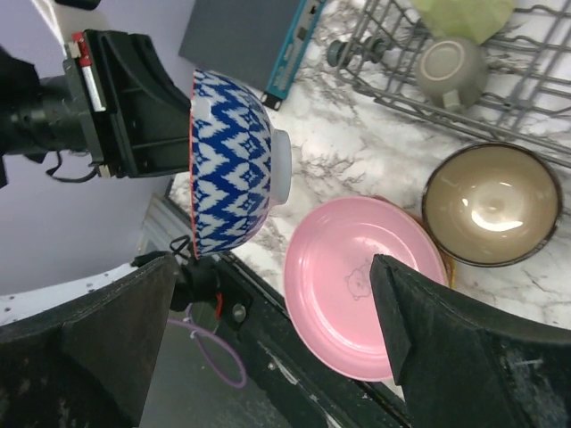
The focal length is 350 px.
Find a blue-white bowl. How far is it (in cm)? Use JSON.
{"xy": [241, 156], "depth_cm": 17.4}
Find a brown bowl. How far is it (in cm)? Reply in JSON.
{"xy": [492, 200], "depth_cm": 34.9}
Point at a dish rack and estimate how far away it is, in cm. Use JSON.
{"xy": [522, 109], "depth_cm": 34.0}
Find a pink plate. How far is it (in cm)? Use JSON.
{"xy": [334, 245], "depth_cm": 42.2}
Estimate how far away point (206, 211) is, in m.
0.173
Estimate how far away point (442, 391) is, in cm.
8.6
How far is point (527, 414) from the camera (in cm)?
5.9
